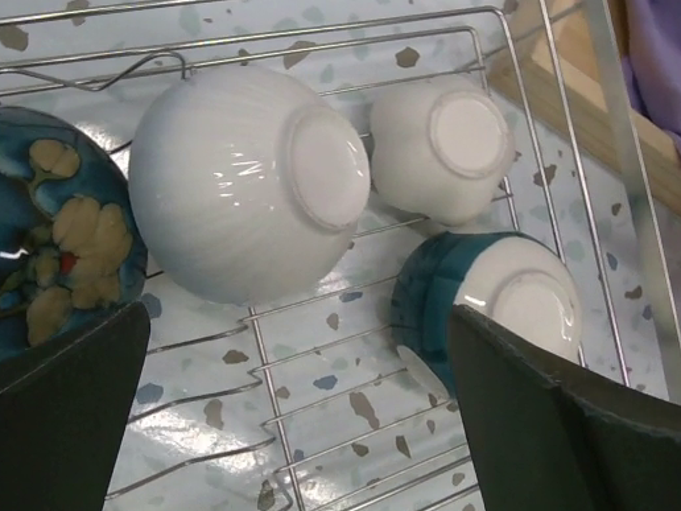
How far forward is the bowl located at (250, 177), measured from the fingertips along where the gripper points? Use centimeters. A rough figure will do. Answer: 7 centimeters
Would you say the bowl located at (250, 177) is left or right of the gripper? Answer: left
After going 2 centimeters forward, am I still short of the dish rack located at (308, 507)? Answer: no
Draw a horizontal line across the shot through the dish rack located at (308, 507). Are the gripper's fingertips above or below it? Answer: above
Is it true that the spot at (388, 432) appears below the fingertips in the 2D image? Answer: yes
